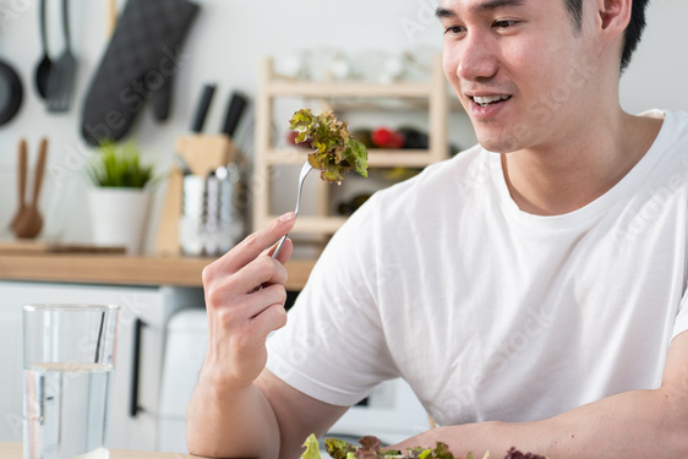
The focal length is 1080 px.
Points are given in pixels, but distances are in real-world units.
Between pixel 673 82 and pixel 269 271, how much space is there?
191 cm

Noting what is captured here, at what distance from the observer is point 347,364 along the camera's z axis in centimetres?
138

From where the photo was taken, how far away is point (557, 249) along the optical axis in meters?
1.32

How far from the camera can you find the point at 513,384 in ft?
4.31

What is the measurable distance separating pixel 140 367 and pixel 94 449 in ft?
5.18

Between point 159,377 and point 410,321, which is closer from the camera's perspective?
point 410,321

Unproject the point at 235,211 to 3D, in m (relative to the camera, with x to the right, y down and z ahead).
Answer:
(-0.28, -0.05, 2.77)

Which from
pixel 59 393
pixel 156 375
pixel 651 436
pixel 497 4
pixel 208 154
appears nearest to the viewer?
pixel 59 393

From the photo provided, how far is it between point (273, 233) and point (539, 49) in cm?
48

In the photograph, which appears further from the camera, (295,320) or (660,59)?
(660,59)

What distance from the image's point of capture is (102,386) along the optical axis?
0.80 meters

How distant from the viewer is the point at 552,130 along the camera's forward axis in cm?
133

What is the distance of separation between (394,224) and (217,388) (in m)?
0.38

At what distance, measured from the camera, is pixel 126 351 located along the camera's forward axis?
235 centimetres

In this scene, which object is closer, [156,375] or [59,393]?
[59,393]

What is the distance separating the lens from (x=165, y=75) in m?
3.05

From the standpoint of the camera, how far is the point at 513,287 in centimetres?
134

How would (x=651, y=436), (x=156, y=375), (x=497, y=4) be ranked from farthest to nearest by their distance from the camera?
1. (x=156, y=375)
2. (x=497, y=4)
3. (x=651, y=436)

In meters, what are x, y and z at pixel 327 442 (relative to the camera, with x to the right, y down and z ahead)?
(-0.01, 0.18, 0.92)

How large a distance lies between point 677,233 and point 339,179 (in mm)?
427

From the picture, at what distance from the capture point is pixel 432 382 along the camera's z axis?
1.39 meters

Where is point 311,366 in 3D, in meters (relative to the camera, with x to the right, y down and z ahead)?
(-0.04, 0.17, 1.36)

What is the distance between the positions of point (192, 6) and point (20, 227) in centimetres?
79
